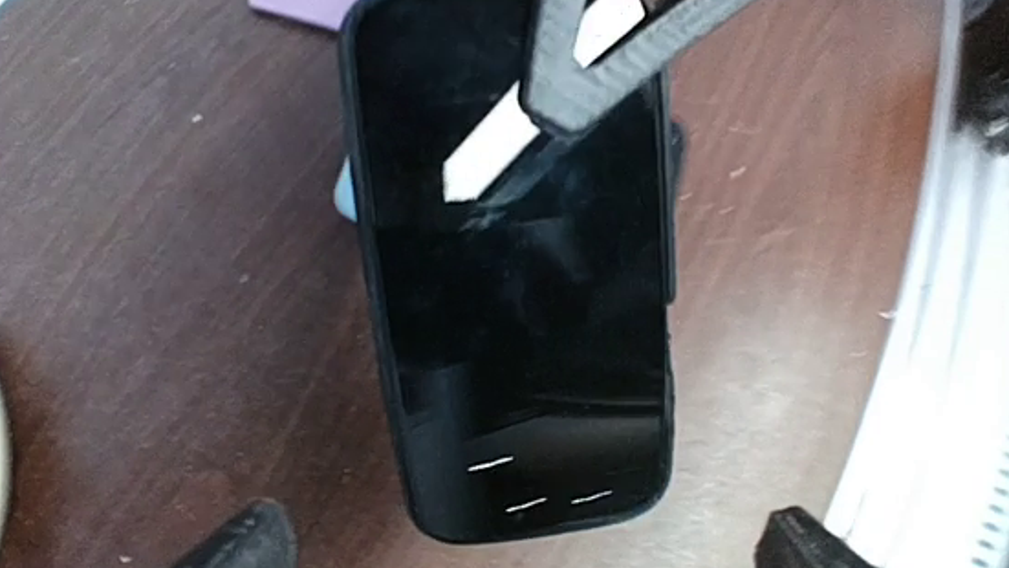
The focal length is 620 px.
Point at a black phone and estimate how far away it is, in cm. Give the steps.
Pixel: (517, 301)
Edges: (365, 266), (670, 239)
Size in the image = √((670 − 365)² + (266 − 239)²) = 306 px
Real size ≈ 7.3 cm
Depth = focal length × real size / size in the image = 620 × 7.3 / 306 = 14.8 cm
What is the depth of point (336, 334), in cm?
28.7
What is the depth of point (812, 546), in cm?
7.5
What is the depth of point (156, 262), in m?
0.297
